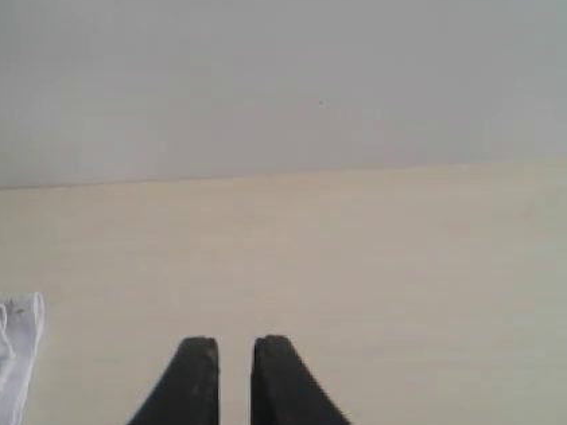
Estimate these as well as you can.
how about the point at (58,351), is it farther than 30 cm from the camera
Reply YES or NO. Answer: YES
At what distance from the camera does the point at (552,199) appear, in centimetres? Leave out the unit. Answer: 64.7
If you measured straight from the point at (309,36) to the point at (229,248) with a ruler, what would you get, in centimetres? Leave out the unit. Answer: 20.4
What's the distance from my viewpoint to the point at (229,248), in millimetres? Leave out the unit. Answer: 580
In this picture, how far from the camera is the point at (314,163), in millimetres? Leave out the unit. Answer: 693
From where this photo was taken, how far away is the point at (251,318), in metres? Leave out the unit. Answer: 0.501
